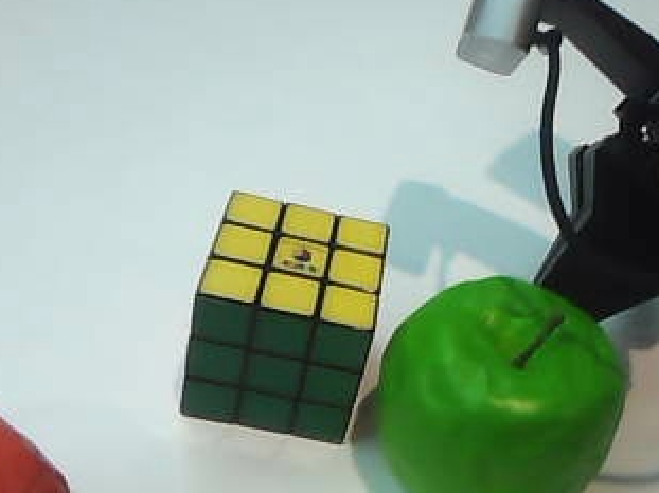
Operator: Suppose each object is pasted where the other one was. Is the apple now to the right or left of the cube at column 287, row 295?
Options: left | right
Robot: left
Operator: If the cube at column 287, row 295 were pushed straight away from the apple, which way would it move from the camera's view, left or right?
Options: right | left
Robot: left
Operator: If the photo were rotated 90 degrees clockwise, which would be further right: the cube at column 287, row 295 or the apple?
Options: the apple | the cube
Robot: the cube
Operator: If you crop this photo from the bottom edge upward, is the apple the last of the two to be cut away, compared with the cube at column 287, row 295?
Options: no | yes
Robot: no
